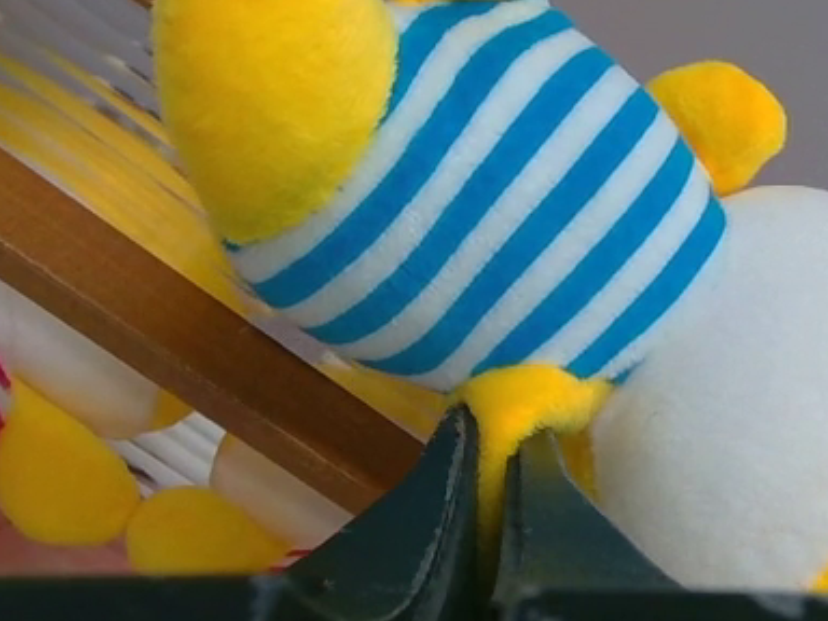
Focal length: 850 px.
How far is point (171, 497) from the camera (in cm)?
22.8
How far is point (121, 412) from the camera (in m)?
0.23
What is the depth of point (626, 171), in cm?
13.6
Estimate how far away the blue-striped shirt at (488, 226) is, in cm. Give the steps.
True span ≈ 6.3 cm
Endpoints: (392, 371), (604, 54)
Apparent span = √((604 - 392)² + (371 - 54)²) = 381 px
Depth = focal length × true span / apparent span = 850 × 6.3 / 381 = 14.1 cm
